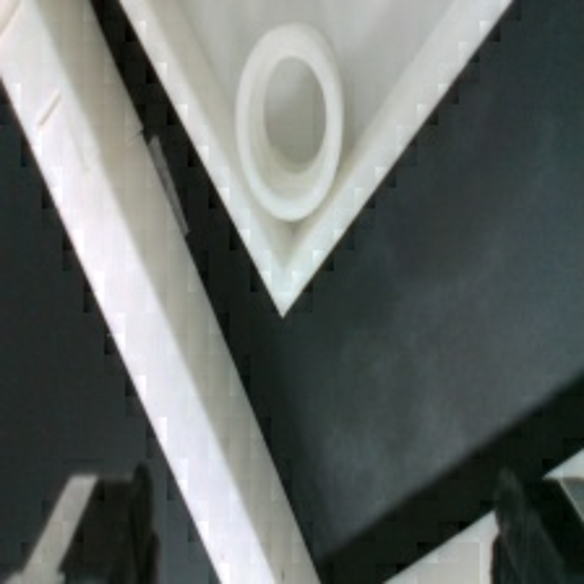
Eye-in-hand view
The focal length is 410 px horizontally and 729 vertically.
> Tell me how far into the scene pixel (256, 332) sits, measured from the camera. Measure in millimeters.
Around 170 millimeters.
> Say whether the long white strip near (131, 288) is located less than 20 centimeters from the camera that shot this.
yes
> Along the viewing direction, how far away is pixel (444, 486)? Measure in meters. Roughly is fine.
Roughly 0.17 meters from the viewpoint.
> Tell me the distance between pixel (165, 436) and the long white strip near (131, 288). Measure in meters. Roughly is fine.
My estimate is 0.03 meters.
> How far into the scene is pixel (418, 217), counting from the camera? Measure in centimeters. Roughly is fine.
I'd say 15 centimeters.
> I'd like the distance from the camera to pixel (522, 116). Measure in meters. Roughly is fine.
Maybe 0.14 meters.
